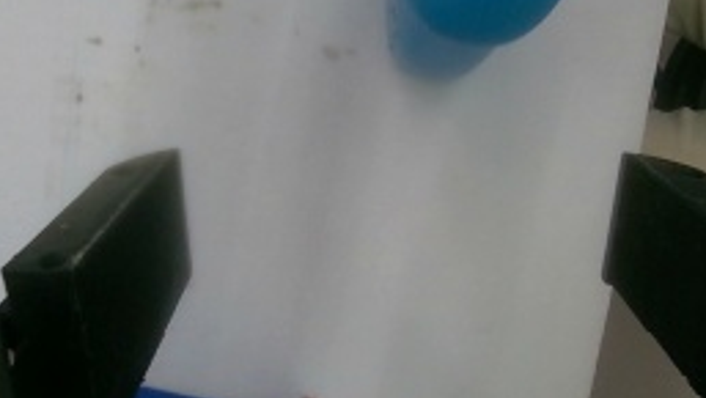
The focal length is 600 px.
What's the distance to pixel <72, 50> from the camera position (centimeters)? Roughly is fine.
about 31 cm

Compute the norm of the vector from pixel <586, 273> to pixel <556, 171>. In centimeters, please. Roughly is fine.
about 6 cm

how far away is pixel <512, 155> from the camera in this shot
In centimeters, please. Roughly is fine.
about 31 cm

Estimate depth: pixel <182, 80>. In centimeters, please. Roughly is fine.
about 31 cm

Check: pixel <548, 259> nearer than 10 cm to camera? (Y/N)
N

